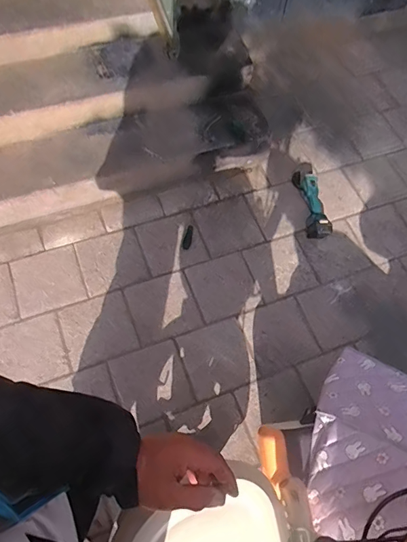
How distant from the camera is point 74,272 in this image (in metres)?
1.58

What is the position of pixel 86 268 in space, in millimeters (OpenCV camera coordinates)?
(-460, -9, 1596)

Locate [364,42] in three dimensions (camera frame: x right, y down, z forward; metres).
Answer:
(0.863, -1.227, 2.176)

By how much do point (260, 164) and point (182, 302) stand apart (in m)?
0.76

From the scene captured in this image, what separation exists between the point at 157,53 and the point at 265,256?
92.5 cm

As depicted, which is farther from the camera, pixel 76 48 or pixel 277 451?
pixel 76 48

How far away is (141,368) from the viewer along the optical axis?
1.45 meters

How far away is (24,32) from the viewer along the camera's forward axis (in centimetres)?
159.8

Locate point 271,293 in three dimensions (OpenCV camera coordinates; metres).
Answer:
(0.269, 0.087, 1.604)

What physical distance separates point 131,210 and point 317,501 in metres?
1.23

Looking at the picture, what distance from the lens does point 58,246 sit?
1621mm

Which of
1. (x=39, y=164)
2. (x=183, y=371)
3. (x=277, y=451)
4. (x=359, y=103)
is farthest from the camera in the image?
(x=359, y=103)

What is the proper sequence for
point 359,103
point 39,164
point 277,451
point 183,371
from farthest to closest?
point 359,103 → point 39,164 → point 183,371 → point 277,451

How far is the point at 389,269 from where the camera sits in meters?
1.69

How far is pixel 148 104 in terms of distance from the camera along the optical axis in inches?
66.03

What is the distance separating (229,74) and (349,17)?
3.232 feet

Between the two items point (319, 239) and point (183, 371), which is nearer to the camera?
point (183, 371)

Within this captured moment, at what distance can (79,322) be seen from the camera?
1499mm

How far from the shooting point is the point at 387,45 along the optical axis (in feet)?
7.25

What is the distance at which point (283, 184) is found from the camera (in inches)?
73.13

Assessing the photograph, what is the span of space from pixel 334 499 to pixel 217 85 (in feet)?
4.91

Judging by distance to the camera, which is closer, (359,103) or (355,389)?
(355,389)

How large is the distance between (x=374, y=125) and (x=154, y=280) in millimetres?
1341
